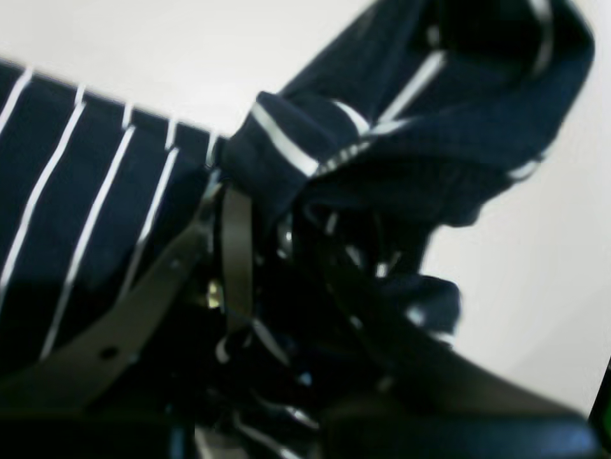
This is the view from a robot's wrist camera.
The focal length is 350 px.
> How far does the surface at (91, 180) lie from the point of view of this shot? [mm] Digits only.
183
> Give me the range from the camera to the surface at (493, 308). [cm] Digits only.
34.1
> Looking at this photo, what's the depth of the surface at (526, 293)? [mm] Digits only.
361
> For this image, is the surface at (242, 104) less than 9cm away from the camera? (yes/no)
No
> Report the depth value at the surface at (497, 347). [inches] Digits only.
13.6
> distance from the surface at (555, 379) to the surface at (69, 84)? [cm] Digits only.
50.5
